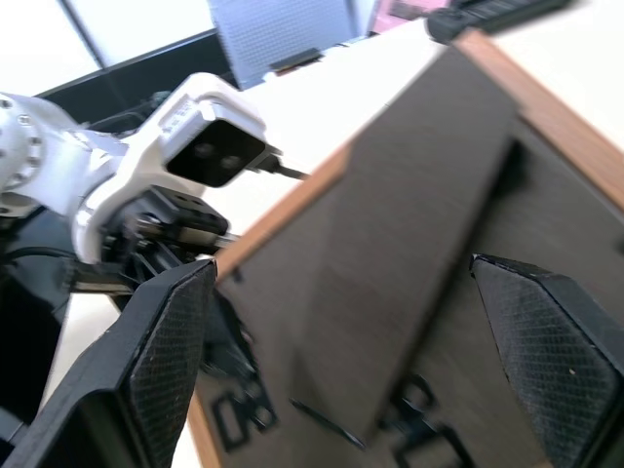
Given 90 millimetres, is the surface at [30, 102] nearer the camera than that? No
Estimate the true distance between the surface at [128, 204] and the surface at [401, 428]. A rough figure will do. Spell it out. One hundred fifty-eight millimetres
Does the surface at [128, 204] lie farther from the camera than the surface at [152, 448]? Yes
